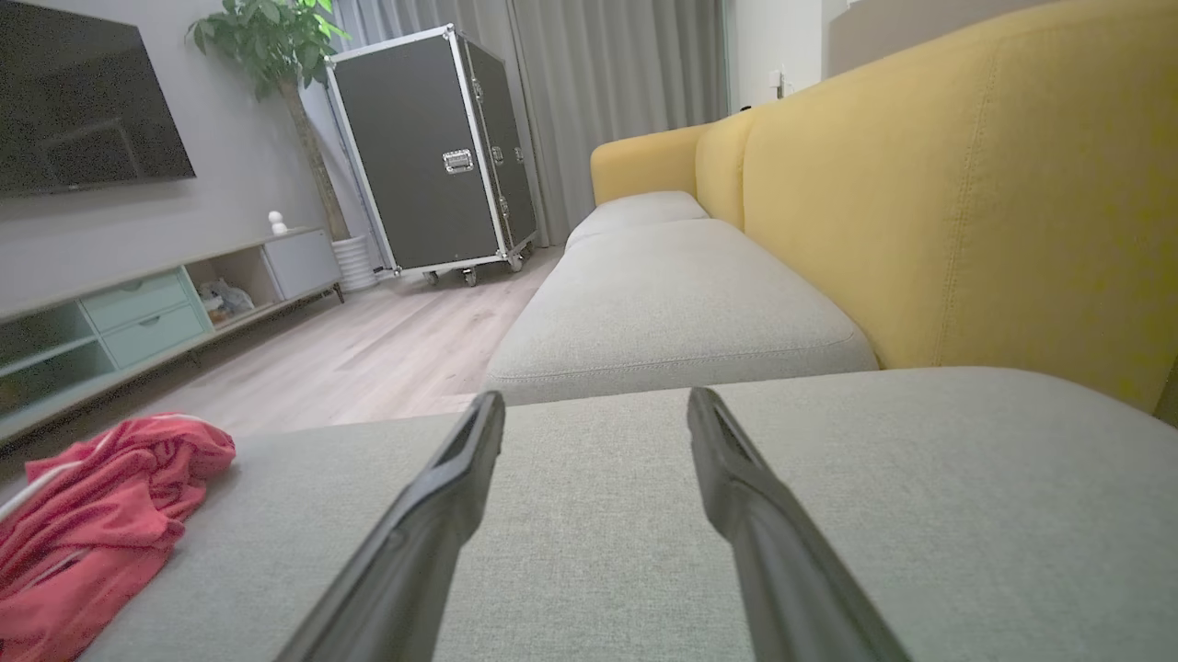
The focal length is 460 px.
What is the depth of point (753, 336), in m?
0.607
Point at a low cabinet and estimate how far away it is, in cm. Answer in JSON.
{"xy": [139, 312], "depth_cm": 172.1}
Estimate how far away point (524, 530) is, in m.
0.288
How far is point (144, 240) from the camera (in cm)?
204.9
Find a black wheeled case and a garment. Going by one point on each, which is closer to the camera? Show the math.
Black wheeled case: pixel (433, 156), depth ≈ 239.9 cm
Garment: pixel (101, 497), depth ≈ 32.7 cm
Compare the depths: 32.7 < 239.9
Closer: garment
